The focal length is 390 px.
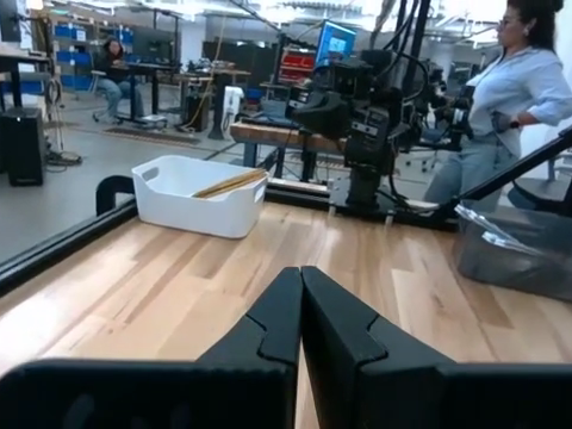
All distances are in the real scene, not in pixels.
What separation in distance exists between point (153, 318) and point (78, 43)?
18.455ft

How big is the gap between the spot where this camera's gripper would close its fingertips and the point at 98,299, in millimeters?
359

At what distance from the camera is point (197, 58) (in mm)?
5100

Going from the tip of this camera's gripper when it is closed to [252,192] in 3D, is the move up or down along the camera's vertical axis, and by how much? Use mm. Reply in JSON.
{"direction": "up", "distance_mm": 53}

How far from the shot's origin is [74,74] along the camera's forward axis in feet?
17.256

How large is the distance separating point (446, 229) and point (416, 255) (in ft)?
0.539

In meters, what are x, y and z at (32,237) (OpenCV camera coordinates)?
(-1.588, 0.146, 2.332)

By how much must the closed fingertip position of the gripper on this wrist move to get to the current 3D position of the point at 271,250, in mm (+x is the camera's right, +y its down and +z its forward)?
(-27, 33, 457)

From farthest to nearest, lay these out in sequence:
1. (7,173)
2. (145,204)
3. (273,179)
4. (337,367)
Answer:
(7,173) > (273,179) > (145,204) > (337,367)

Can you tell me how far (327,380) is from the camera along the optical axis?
0.252 ft

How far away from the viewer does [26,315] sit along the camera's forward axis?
35.8 cm

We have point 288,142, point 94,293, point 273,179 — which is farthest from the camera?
point 288,142

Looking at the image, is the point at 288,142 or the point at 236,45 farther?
the point at 236,45

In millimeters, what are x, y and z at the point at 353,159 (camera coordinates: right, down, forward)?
(123, -102, 720)

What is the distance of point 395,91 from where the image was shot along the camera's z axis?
62.6cm

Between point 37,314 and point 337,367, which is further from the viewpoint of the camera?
point 37,314

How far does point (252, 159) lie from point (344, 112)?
1357 millimetres

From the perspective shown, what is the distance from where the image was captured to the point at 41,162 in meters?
3.241

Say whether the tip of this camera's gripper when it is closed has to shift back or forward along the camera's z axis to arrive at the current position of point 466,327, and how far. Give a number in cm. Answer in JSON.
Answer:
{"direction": "forward", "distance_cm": 33.0}

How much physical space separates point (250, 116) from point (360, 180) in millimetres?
1406

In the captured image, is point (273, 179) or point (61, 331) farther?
point (273, 179)

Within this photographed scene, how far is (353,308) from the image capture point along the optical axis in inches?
3.10

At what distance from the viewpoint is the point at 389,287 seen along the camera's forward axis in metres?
0.505

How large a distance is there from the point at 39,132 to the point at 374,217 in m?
3.427

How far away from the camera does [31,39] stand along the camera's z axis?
167.75 inches

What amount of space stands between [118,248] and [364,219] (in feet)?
1.447

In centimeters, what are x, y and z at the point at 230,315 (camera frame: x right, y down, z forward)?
(-5.9, 10.7, 40.6)
